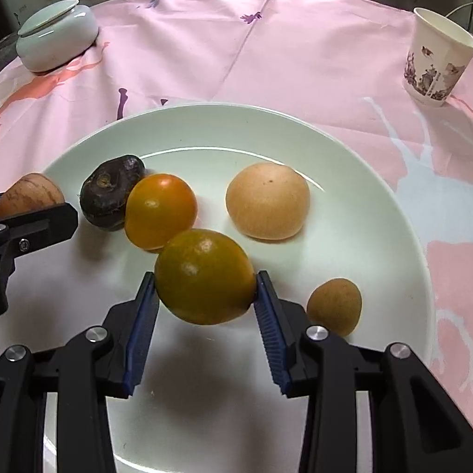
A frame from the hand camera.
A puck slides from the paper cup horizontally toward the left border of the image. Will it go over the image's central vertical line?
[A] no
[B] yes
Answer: [B]
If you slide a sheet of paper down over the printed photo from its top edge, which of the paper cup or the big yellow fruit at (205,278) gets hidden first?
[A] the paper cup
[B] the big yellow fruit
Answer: [A]
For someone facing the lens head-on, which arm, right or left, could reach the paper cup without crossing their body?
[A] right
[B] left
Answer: [B]
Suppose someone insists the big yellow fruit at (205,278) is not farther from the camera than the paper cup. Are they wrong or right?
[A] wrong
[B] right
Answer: [B]
